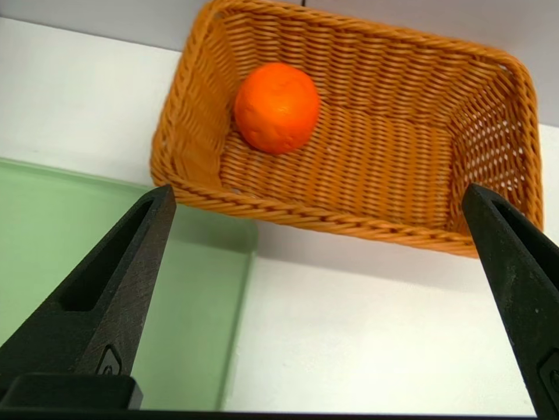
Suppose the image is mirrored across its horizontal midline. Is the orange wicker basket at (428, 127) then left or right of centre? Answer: Right
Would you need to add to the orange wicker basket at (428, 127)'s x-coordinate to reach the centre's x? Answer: No
